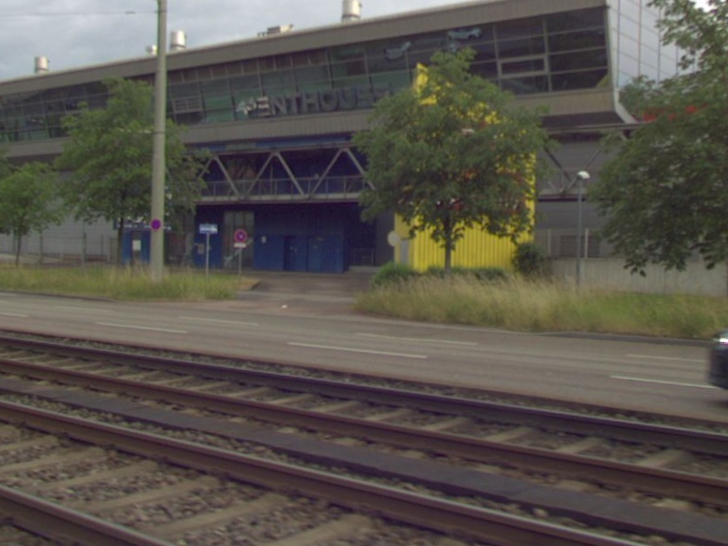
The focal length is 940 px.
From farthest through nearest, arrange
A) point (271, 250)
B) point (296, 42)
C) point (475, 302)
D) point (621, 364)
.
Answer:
1. point (271, 250)
2. point (296, 42)
3. point (475, 302)
4. point (621, 364)

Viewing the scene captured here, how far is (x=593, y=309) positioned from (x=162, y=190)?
61.4 feet

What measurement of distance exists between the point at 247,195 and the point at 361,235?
7.77 meters

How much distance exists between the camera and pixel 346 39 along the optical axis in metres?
56.7

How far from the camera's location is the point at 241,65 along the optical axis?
62.8 metres

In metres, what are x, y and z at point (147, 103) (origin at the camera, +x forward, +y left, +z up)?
(38.90, 9.07, 6.91)

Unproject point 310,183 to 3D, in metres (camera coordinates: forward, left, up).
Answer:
(61.23, 3.52, 5.71)

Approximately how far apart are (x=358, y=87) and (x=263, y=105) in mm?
8238

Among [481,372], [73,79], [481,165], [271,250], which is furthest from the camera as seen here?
[73,79]

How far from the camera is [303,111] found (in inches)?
2369

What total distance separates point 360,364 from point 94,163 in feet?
89.5

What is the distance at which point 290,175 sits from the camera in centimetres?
5796

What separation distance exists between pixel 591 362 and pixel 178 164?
29144 millimetres

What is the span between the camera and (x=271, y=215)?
208 feet

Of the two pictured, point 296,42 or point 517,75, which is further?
point 296,42

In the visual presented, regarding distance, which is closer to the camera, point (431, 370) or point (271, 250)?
point (431, 370)

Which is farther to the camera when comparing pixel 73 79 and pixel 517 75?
pixel 73 79

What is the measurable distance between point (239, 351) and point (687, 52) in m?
14.7

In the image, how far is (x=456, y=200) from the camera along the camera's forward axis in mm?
27333

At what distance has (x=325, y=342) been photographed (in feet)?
54.9

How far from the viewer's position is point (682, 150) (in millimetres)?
21672

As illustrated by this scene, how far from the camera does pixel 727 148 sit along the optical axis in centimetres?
2120

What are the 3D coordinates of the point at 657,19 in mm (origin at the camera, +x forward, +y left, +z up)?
(23910, -7528, 6350)
